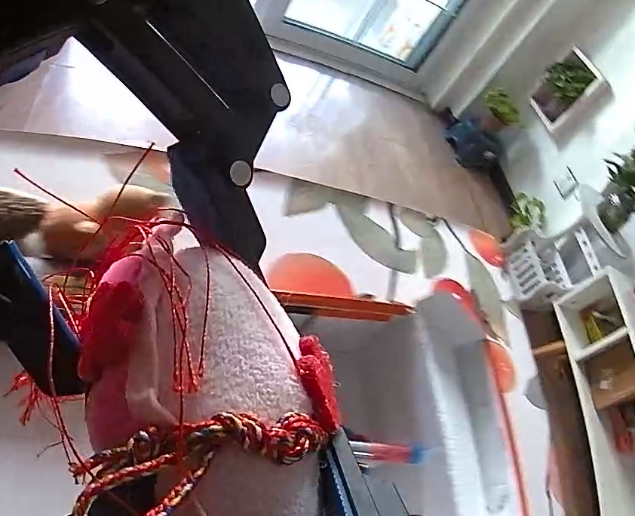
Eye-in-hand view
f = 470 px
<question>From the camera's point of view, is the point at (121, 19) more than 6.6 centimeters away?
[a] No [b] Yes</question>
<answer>b</answer>
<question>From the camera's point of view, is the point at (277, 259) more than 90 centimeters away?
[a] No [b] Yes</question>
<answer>a</answer>
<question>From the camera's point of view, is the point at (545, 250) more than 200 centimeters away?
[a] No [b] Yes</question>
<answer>a</answer>
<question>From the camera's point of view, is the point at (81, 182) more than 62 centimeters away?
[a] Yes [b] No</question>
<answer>b</answer>
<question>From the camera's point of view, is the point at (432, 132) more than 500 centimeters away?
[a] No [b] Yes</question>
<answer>a</answer>
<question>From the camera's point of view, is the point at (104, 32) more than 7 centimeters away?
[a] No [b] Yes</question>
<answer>b</answer>
